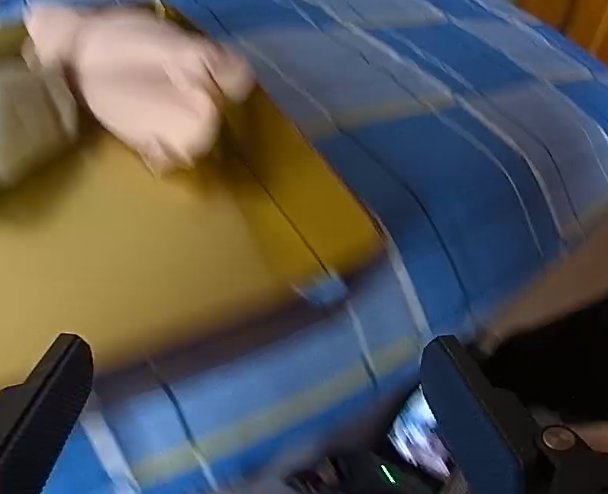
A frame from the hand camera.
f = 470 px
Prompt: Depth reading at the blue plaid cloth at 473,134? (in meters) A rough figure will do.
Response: 0.37

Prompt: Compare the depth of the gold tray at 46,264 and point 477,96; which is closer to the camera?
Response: gold tray at 46,264

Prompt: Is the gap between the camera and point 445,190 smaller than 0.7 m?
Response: yes

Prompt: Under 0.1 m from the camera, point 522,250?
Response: no

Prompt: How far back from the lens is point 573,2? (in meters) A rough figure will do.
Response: 1.37

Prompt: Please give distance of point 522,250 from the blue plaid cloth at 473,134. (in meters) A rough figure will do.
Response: 0.11

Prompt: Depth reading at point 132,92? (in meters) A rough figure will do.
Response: 0.24

